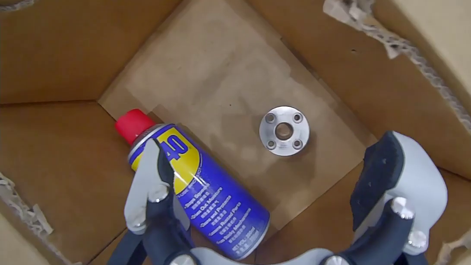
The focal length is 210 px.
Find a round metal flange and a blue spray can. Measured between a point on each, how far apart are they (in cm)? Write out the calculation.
Round metal flange: at (282, 130), depth: about 23.6 cm
Blue spray can: at (203, 190), depth: about 20.5 cm
Gap in the image plane: about 10.0 cm
Depth gap = 23.6 - 20.5 = 3.1 cm
Straight-line distance = sqrt(gap in the image plane^2 + depth gap^2) = sqrt(10.0^2 + 3.1^2) = 10.5 cm
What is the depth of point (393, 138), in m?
0.087
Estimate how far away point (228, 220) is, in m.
0.207
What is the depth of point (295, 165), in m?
0.259
